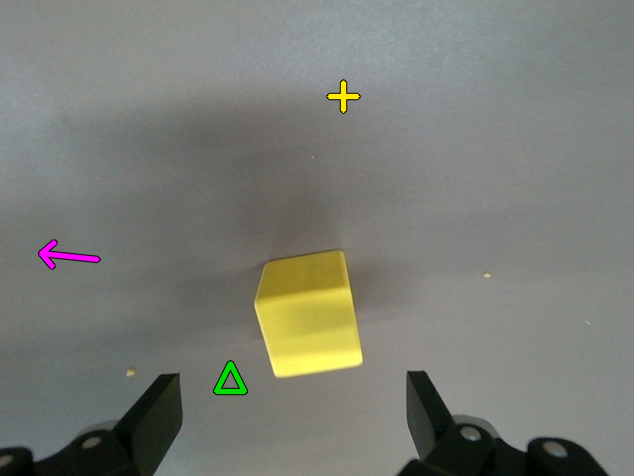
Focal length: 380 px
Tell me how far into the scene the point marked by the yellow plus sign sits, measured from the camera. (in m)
0.197 meters
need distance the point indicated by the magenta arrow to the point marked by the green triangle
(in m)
0.142 meters
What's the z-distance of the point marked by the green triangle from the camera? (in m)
0.265 meters
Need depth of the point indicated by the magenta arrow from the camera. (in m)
0.230 meters
